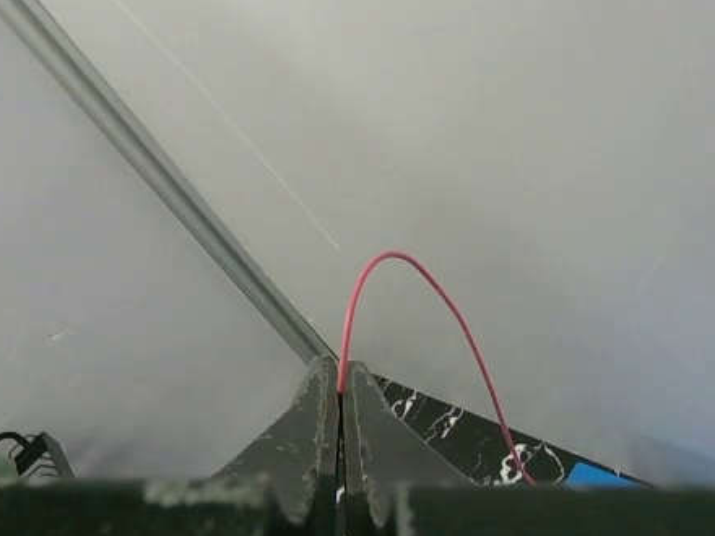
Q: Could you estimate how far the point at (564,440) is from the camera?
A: About 534 mm
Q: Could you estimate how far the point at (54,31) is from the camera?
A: About 587 mm
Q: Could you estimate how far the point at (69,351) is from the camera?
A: About 651 mm
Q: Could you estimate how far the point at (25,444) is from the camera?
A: About 598 mm
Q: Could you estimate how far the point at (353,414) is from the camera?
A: About 105 mm
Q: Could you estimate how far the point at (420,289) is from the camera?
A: About 495 mm
